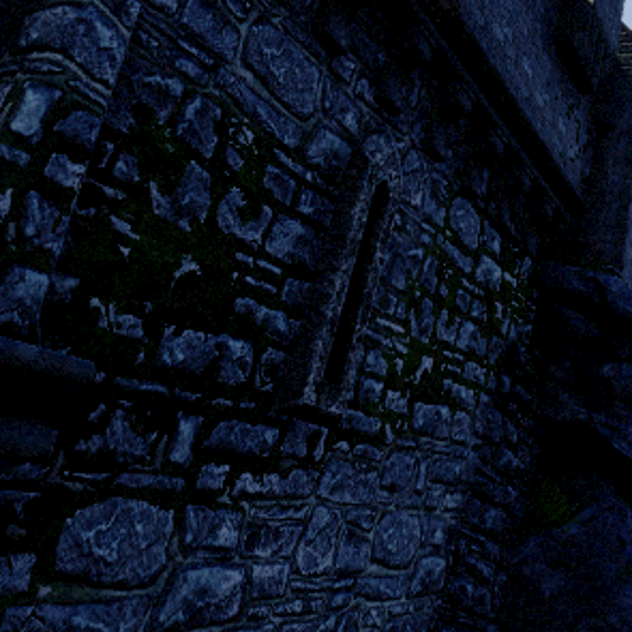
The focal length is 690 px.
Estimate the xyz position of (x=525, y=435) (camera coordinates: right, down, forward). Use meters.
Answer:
(3.09, 1.71, 10.02)

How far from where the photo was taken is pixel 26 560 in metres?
4.43

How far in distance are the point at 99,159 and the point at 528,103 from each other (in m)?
5.98

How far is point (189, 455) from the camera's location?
5.25 m

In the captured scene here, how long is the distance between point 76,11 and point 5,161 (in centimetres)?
96

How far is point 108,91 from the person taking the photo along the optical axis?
412cm

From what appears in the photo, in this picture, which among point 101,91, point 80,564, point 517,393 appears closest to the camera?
point 101,91

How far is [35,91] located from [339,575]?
4.95m

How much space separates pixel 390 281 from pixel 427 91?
2156 millimetres

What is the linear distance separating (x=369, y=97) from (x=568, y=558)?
24.3 feet

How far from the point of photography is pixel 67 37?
12.9 feet

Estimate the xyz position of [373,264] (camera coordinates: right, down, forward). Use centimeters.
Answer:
(57, -51, 648)

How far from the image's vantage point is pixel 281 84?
5460 millimetres

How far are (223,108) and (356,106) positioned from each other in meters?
1.65

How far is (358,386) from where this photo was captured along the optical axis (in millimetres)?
6749

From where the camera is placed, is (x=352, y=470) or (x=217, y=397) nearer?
(x=217, y=397)

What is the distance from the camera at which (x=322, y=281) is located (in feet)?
19.9

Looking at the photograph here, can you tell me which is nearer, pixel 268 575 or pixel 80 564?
pixel 80 564

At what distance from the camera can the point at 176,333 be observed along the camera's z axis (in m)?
5.01

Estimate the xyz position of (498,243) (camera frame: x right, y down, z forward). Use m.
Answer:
(2.46, -0.99, 8.93)

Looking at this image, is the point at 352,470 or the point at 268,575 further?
the point at 352,470

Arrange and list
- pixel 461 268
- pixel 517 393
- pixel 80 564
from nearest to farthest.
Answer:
pixel 80 564, pixel 461 268, pixel 517 393

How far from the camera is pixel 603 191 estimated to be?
1058 centimetres
